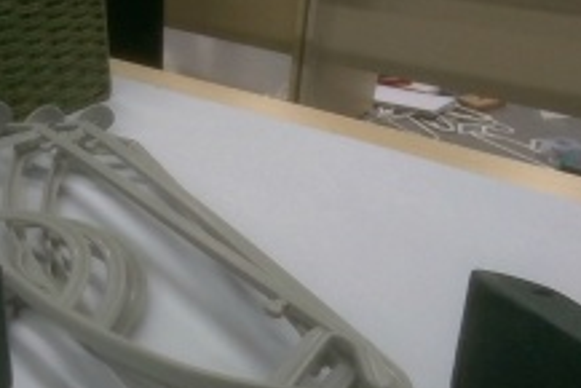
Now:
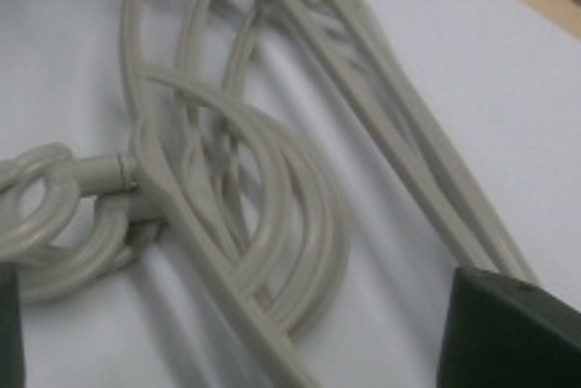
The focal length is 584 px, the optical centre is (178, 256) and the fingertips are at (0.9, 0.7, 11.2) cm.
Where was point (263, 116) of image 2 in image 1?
[74, 221]
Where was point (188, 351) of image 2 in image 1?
[53, 373]
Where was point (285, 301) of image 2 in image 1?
[108, 317]
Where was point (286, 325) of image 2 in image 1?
[109, 325]
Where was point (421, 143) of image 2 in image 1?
[194, 216]
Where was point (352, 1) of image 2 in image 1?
[119, 141]
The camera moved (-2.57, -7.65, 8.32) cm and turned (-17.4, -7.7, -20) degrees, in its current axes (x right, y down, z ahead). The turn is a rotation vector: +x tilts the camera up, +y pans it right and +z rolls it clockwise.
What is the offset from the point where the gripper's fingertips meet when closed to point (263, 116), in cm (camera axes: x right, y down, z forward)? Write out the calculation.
In image 1: (74, 221)
Lens distortion: small
Without the rotation = (74, 221) rotated by (17.4, 7.7, 20) degrees = (199, 16)
Shift in y = 16 - 116 = -100 px
Pixels from centre = 16 - 256 = -240 px
Depth = (focal length * move down - pixels from centre * move ahead) / shift = (584 * (-7.65) - (-240) * 8.32) / (-100) = (-4467.6 - (-1996.8)) / (-100) = -2470.8 / (-100) = 24.7 cm
Right of the camera = (x - centre x) * depth / focal length = (263 - 178) * 24.7 / 584 = 3.6 cm
Down from the camera = (y - centre y) * depth / focal length = (116 - 256) * 24.7 / 584 = -5.9 cm
From the fingertips = (right, down, depth) - fingertips = (3.6, -5.9, 24.7) - (0.9, 0.7, 11.2) = (2.7, -6.6, 13.5) cm
Between the fingers? no
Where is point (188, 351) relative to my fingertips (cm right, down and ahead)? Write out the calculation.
In image 1: (53, 373)
Lens distortion: small
Without the rotation = (53, 373) rotated by (17.4, 7.7, 20) degrees = (132, 162)
Shift in y = 162 - 351 = -189 px
Pixels from centre = 162 - 256 = -94 px
Depth = (focal length * move down - pixels from centre * move ahead) / shift = (584 * (-7.65) - (-94) * 8.32) / (-189) = (-4467.6 - (-782.08)) / (-189) = -3685.52 / (-189) = 19.5 cm
Right of the camera = (x - centre x) * depth / focal length = (188 - 178) * 19.5 / 584 = 0.3 cm
Down from the camera = (y - centre y) * depth / focal length = (351 - 256) * 19.5 / 584 = 3.2 cm
From the fingertips = (right, down, depth) - fingertips = (0.3, 3.2, 19.5) - (0.9, 0.7, 11.2) = (-0.6, 2.5, 8.3) cm
Between the fingers? no
